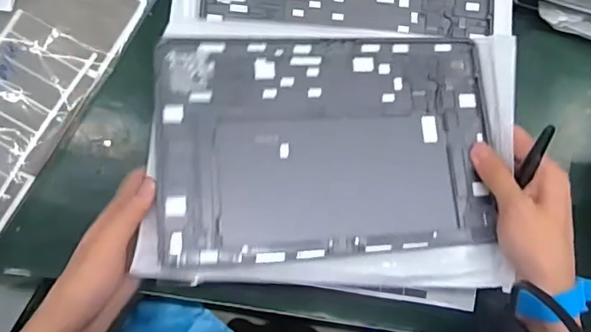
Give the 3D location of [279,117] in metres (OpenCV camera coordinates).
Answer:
(-0.011, -0.036, 0.401)

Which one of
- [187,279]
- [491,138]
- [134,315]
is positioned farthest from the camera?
[134,315]

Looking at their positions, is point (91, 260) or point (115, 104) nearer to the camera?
point (91, 260)

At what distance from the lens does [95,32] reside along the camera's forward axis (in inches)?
19.11

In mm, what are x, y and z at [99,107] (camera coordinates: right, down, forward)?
(-176, -53, 492)

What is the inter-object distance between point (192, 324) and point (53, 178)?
238mm

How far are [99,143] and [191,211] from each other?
0.530 ft

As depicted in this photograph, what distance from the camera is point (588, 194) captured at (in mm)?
497

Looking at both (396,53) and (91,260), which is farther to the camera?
(396,53)

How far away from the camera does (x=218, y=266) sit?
1.215 ft

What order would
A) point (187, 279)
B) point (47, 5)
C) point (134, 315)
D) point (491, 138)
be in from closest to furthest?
1. point (187, 279)
2. point (491, 138)
3. point (47, 5)
4. point (134, 315)

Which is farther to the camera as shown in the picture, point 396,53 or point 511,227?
point 396,53

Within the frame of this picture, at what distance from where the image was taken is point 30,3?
1.571 ft

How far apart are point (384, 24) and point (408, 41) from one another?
4.3 cm

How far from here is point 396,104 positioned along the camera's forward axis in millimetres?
417

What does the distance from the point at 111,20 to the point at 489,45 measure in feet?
1.09

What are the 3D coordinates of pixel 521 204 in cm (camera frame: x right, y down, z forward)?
(16.5, 2.8, 38.0)

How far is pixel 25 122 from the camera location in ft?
1.55

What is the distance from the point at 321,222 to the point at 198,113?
0.390ft

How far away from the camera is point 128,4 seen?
49.5 cm

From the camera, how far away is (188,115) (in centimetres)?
38.8

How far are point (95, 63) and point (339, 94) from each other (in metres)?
0.23

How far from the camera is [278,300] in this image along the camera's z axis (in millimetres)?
477
